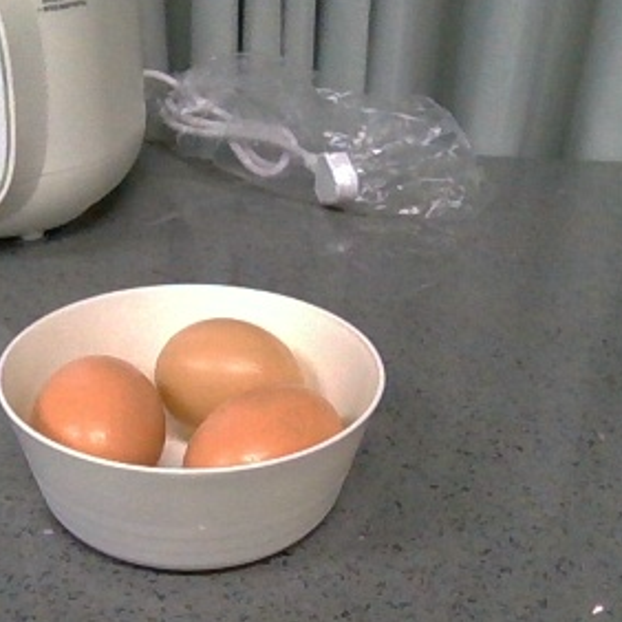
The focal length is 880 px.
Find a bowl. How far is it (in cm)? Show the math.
Location: (170, 517)
Edge pixels: (14, 427), (365, 427)
Apparent size = 365 - 14 = 351 px
Physical size ≈ 9.6 cm
Distance = focal length × physical size / apparent size = 880 × 9.6 / 351 = 24.1 cm
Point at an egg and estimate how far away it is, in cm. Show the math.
Location: (98, 406)
Edge pixels: (42, 386), (163, 426)
Apparent size = √((163 - 42)² + (426 - 386)²) = 127 px
Physical size ≈ 4.0 cm
Distance = focal length × physical size / apparent size = 880 × 4.0 / 127 = 27.7 cm
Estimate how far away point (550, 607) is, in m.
0.25
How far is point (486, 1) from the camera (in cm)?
63.8
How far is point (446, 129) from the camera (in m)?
0.55
